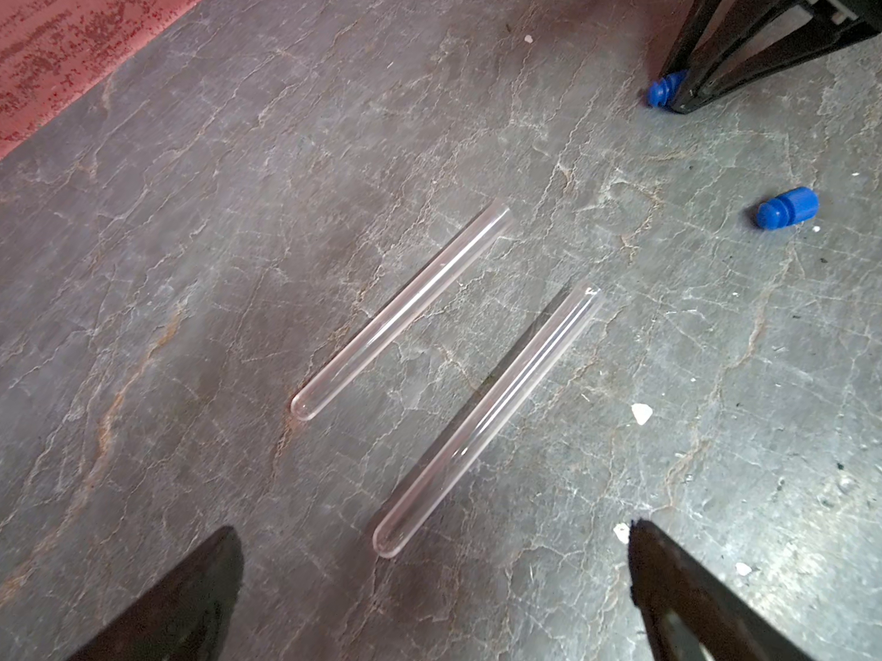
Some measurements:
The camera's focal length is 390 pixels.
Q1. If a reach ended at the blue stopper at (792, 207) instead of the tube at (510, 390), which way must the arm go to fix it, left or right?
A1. left

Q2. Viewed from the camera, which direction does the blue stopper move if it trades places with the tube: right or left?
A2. left

